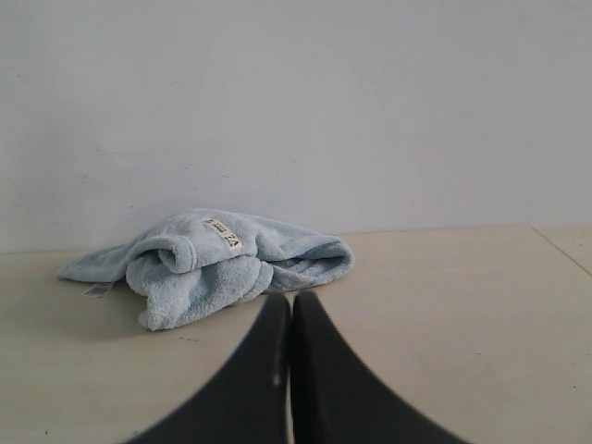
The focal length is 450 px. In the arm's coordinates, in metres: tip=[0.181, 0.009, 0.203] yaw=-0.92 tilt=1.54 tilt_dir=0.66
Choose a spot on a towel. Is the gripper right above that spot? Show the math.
Towel: at (208, 264)
Spot straight below the gripper: below the picture
Error right in the picture ≈ -0.100 m
Error up in the picture ≈ 0.323 m
Picture right, in the arm's axes = (cos(yaw), sin(yaw)) = (cos(-0.92), sin(-0.92)) = (0.606, -0.796)
Picture up, in the arm's axes = (-sin(yaw), cos(yaw)) = (0.796, 0.606)
Move = error right · picture right + error up · picture up = -0.100 · (0.606, -0.796) + 0.323 · (0.796, 0.606) = (0.197, 0.275) m
Target = tip + move = (0.181, 0.009) + (0.197, 0.275) = (0.378, 0.284) m
Distance to move = √(0.197² + 0.275²) = 0.338 m
Lined up (within 0.02 m)? 0.338 ≥ 0.02, so no
